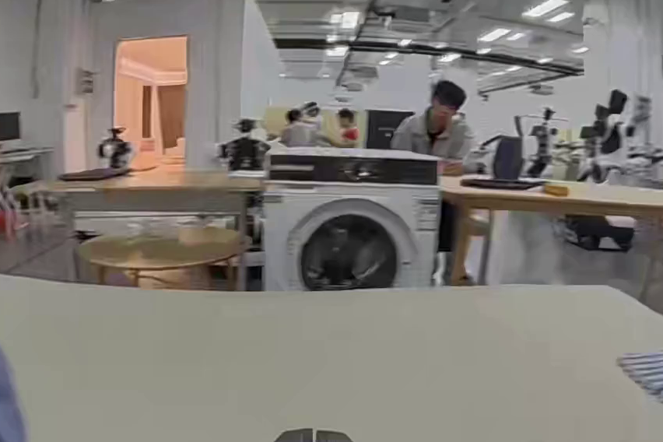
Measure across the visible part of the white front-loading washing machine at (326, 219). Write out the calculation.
True size ≈ 58.7 cm
Edges: (264, 219), (439, 219)
Size in pixels = 439 - 264 = 175 px
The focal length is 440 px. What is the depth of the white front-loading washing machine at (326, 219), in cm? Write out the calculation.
Depth = focal length * true size / size in pixels = 440 * 58.7 / 175 = 147.6 cm
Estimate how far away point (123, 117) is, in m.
6.069
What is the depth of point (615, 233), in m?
3.539
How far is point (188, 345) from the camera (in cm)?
70.5
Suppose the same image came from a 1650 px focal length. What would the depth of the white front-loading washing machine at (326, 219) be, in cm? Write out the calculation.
Depth = focal length * true size / size in pixels = 1650 * 58.7 / 175 = 553.5 cm
